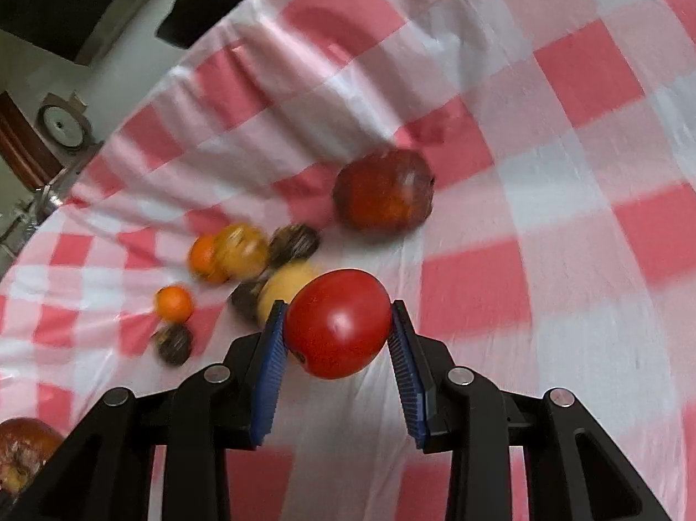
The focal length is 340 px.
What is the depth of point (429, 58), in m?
0.182
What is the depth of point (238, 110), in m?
0.229
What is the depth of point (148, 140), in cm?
26.9
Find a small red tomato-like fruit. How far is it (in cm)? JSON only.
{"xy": [337, 323], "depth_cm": 10.0}
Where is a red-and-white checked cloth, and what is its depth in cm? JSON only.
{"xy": [574, 43], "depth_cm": 14.7}
